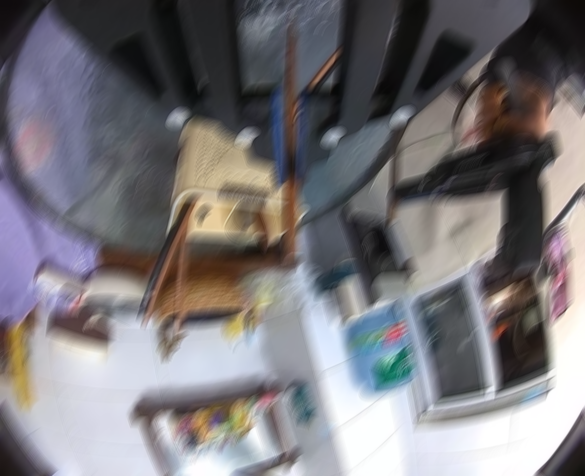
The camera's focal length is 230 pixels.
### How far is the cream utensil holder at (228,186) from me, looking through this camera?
20.6 cm.

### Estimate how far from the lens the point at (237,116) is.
6.8 cm.

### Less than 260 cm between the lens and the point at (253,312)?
Yep.

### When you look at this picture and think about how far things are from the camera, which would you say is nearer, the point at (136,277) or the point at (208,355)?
The point at (136,277).

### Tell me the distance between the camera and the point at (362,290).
87.4 cm.

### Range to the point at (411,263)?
103.9 cm.

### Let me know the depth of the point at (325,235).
109.7 cm.

